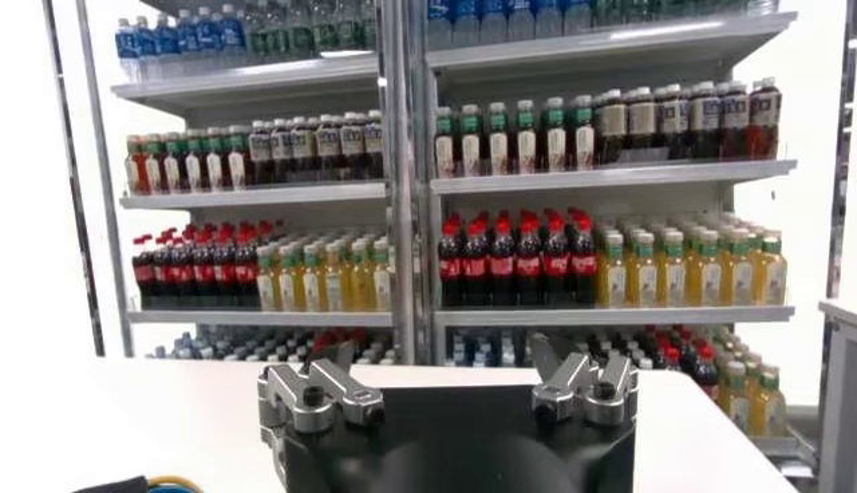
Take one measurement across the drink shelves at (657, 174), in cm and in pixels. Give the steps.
Physical size: about 85.9 cm
Edges: (431, 185), (792, 169)
Size in pixels = sqrt((792 - 431)^2 + (185 - 169)^2) = 361 px
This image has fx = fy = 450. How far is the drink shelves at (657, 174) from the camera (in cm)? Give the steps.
Depth = focal length * physical size / size in pixels = 450 * 85.9 / 361 = 107.1 cm
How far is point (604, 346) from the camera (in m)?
1.254
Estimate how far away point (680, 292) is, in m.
1.104
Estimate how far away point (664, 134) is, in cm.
110.6
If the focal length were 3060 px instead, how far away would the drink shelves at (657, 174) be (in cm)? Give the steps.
Depth = focal length * physical size / size in pixels = 3060 * 85.9 / 361 = 728.1 cm
